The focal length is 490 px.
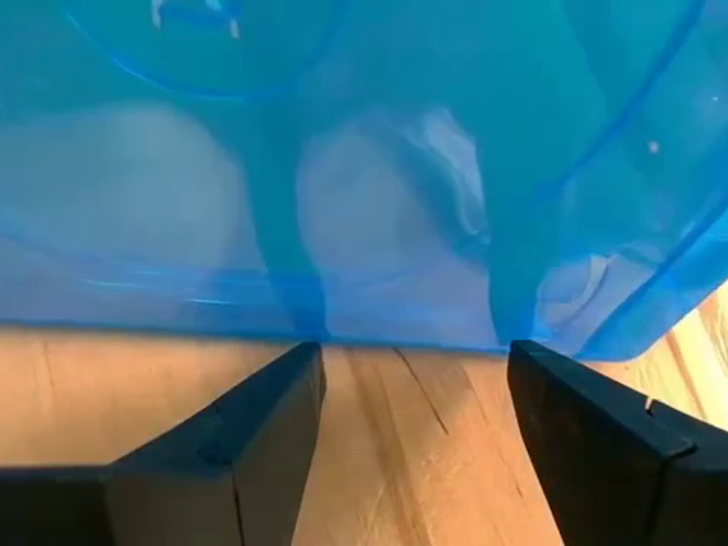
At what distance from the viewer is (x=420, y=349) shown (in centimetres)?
11.2

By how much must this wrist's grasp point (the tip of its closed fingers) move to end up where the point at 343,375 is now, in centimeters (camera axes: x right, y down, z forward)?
(-1.7, 0.4, 0.0)

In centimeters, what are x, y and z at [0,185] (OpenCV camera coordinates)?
(-6.1, -1.5, 8.3)

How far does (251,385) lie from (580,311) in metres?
0.069

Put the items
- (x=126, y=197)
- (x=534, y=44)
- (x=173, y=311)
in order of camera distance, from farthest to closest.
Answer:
(x=173, y=311) > (x=126, y=197) > (x=534, y=44)

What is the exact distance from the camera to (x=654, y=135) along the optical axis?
72 mm

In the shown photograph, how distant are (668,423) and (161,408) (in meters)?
0.091

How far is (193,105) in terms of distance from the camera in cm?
6.9

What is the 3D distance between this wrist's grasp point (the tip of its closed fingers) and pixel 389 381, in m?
0.009

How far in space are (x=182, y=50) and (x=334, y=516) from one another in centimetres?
8.8

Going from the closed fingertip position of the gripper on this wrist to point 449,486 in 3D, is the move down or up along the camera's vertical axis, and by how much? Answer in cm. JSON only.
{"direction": "down", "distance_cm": 2.7}

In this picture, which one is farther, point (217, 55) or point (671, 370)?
point (671, 370)

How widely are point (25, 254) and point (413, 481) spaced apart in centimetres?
9.0

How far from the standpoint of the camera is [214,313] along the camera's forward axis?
10.5cm

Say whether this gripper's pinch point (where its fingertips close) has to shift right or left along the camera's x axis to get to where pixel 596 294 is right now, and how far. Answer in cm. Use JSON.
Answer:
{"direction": "right", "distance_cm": 3.5}

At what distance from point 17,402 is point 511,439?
0.104m

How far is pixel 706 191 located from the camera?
80 millimetres

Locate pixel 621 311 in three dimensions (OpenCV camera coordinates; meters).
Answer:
(0.055, 0.008, 0.103)

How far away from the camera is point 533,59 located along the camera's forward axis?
6.3cm

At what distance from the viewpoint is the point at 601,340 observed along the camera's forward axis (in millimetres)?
111

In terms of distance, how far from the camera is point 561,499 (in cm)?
8.2

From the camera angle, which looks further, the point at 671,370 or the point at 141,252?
the point at 671,370

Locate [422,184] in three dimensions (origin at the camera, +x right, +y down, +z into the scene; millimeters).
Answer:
(10, -14, 80)

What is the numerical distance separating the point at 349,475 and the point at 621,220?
73mm

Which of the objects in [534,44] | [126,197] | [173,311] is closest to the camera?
[534,44]

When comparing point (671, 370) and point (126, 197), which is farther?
point (671, 370)

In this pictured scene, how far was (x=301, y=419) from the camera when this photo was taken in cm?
8.6
